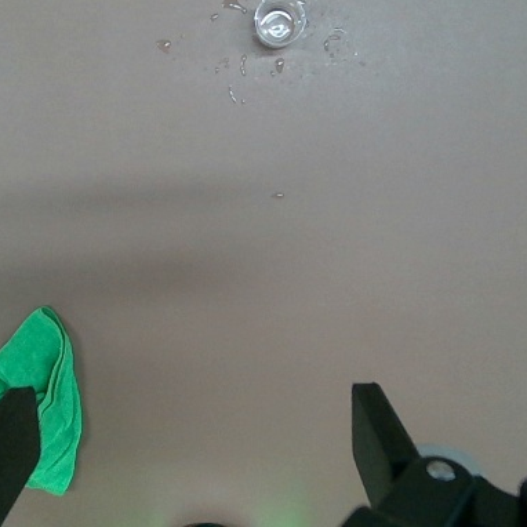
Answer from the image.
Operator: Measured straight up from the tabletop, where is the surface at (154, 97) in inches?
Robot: Approx. 0.0 inches.
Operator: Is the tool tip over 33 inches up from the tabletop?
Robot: No.
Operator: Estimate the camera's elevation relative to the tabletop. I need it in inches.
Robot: Approx. 24.1 inches.
